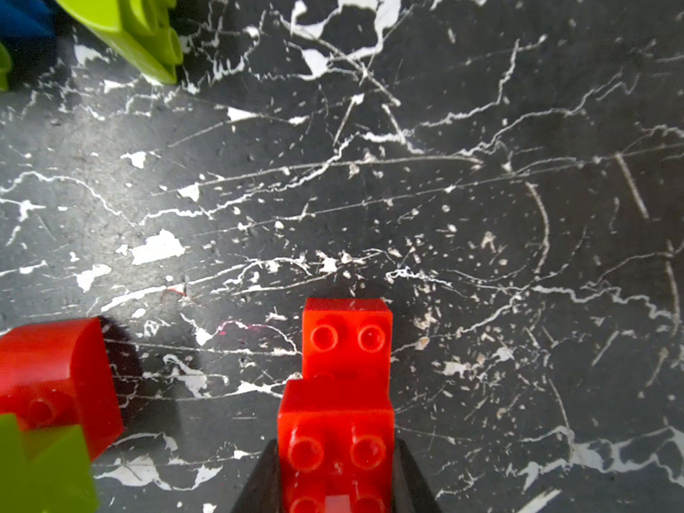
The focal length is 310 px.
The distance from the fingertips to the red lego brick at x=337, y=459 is 1.6cm.
